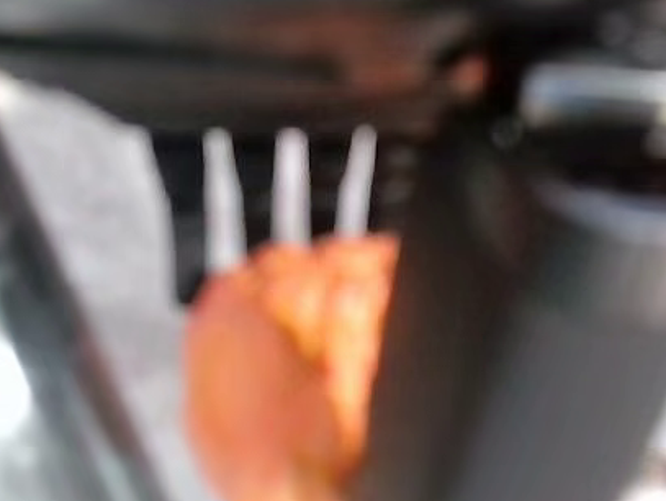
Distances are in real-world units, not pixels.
Input: Could you work out the distance between point [341, 130] and point [167, 97]?
Output: Approximately 29 millimetres
Input: How much farther from the camera is point [347, 331] than point [341, 130]?
Output: Approximately 33 millimetres
Input: From this vantage point, how far off is point [220, 333]?
Output: Approximately 130 millimetres
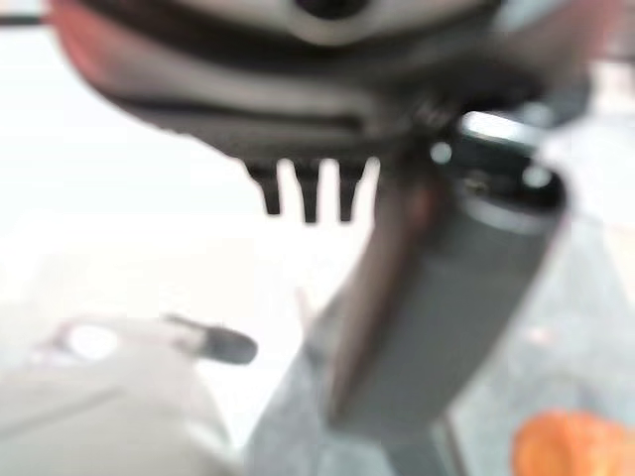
Input: Could you work out the distance between point [458, 388] and point [36, 433]?
Output: Approximately 162 millimetres
Input: How much farther from the camera is point [94, 426] than point [386, 217]?
Output: Approximately 73 millimetres
Input: From this vantage point, how far off is point [362, 134]?
Output: Approximately 54 millimetres
